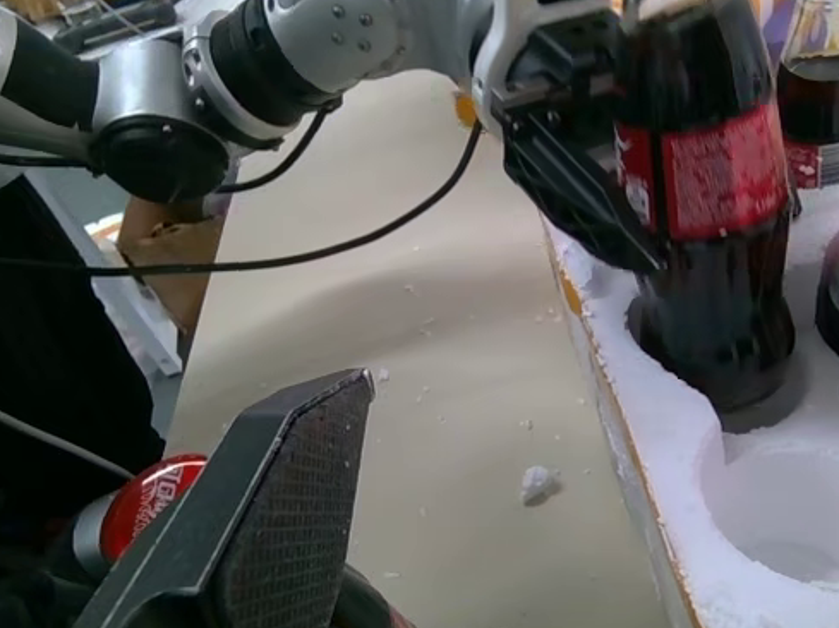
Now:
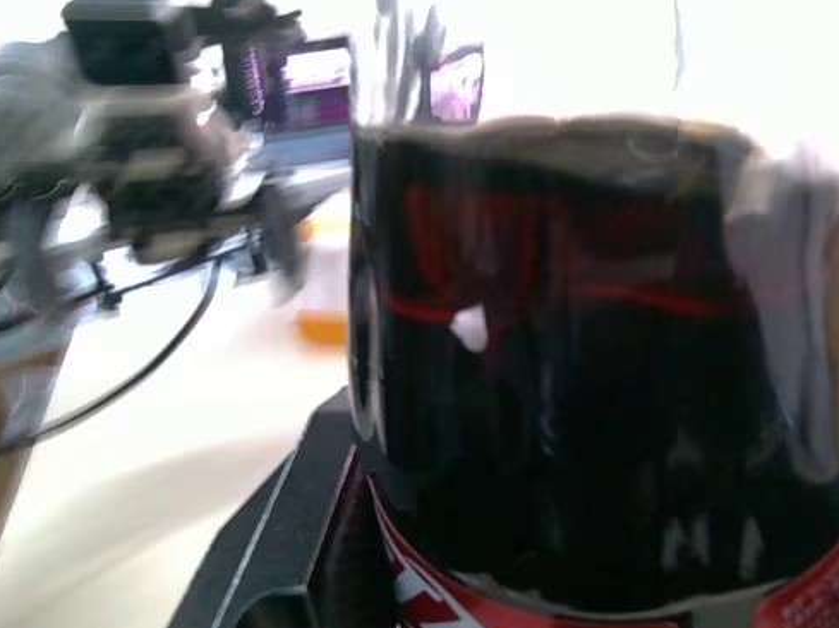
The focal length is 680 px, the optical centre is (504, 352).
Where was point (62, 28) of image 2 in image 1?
out of view
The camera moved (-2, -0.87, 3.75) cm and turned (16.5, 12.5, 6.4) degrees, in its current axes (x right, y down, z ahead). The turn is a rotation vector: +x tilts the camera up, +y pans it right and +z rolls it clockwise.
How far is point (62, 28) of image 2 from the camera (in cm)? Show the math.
Same point in image 1: out of view, so can't triangulate
Depth by eye ≈ 22.7 cm
